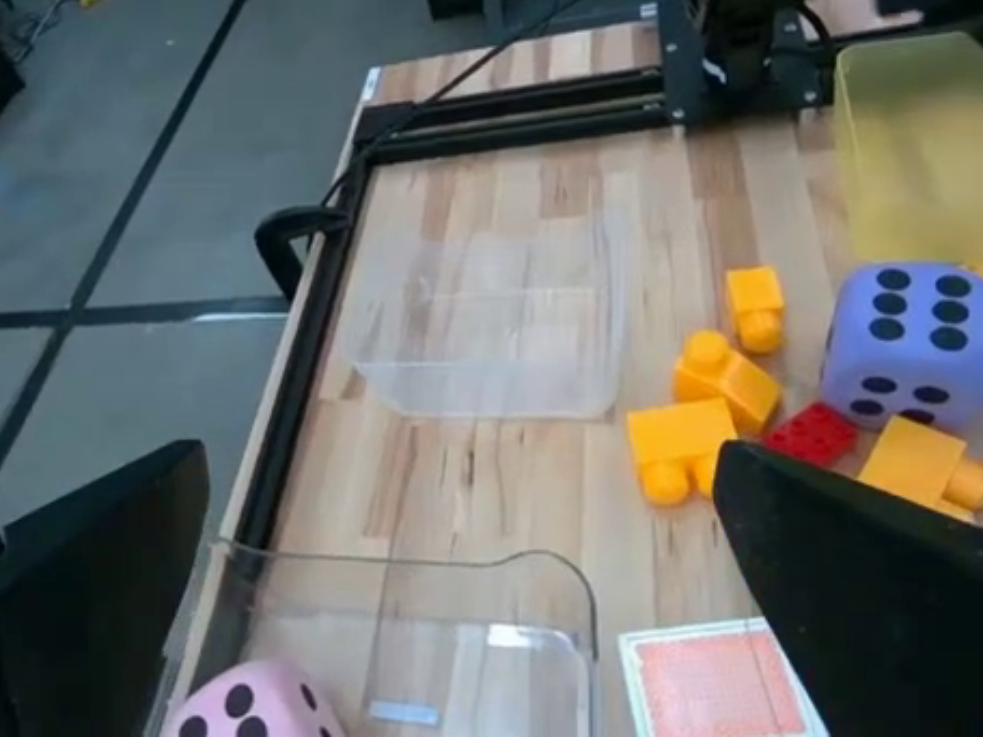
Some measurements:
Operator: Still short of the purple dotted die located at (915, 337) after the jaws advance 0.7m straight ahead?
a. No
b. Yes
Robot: a
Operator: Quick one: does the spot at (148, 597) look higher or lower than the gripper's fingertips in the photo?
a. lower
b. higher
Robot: a
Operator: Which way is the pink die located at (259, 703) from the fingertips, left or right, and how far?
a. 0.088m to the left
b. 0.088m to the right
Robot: a
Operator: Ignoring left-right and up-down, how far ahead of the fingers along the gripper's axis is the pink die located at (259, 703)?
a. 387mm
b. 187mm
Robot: b
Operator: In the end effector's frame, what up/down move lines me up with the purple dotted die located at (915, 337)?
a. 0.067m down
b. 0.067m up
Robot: a
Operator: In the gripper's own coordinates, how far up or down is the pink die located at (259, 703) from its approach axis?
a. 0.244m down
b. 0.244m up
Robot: a
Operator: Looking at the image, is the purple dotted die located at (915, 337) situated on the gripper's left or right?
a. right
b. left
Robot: a
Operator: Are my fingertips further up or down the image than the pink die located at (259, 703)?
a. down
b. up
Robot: b
